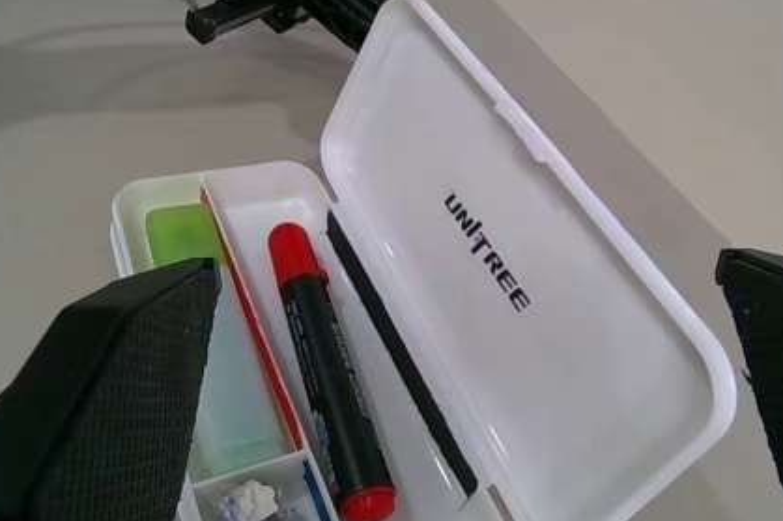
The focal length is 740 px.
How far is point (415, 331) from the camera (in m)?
0.278
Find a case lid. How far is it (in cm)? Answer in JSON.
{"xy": [578, 376], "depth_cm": 22.1}
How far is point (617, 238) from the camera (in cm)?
20.3
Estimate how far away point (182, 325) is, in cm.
8.9
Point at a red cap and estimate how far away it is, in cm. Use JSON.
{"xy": [292, 251], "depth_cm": 28.9}
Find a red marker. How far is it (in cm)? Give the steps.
Location: (361, 490)
Opposite edges: (305, 381), (352, 366)
Size in pixels = sqrt((352 - 305)^2 + (381 - 366)^2) = 49 px
True size: about 1.6 cm
Distance = focal length * true size / size in pixels = 740 * 1.6 / 49 = 24.2 cm
